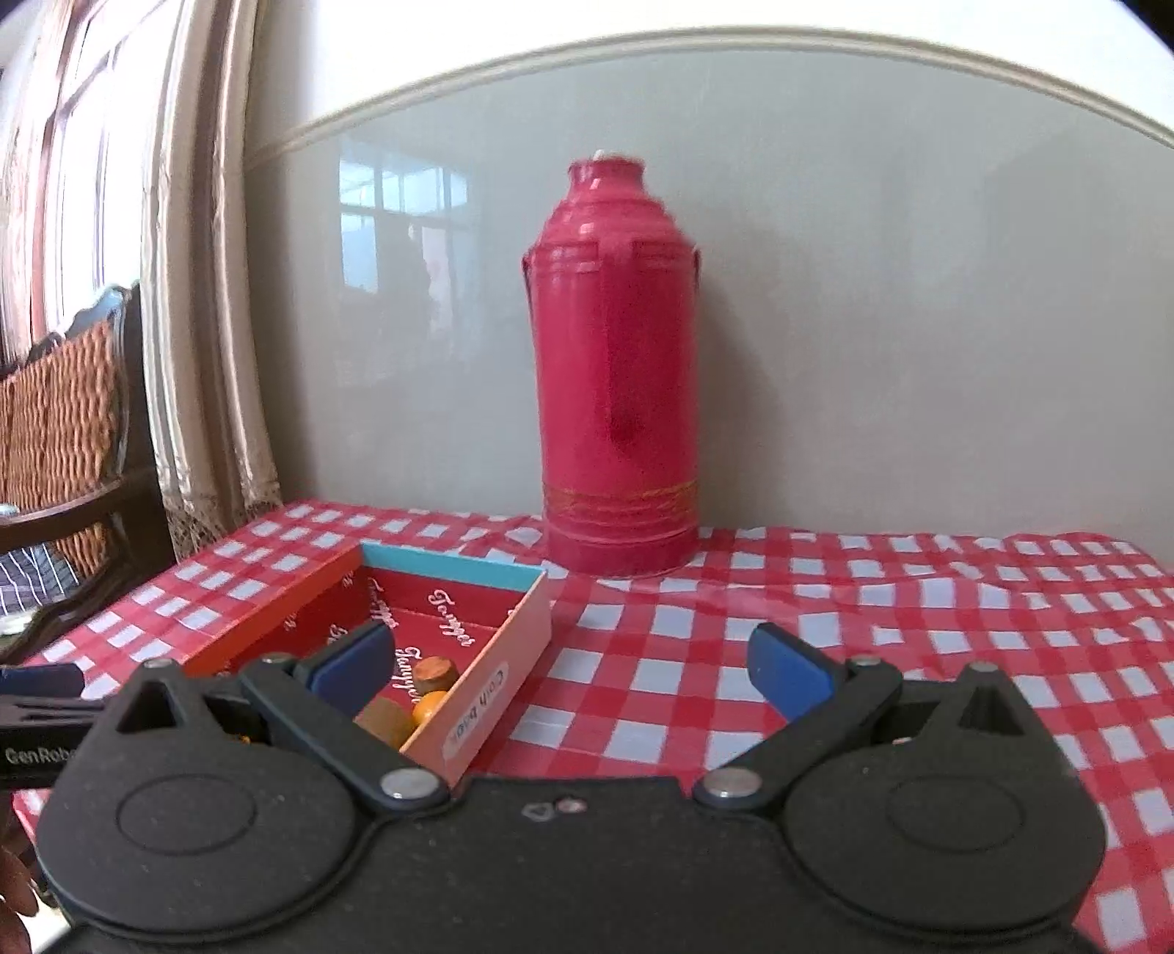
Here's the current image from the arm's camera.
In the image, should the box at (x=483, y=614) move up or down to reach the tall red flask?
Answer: up
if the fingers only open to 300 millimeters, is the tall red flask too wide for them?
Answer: No.
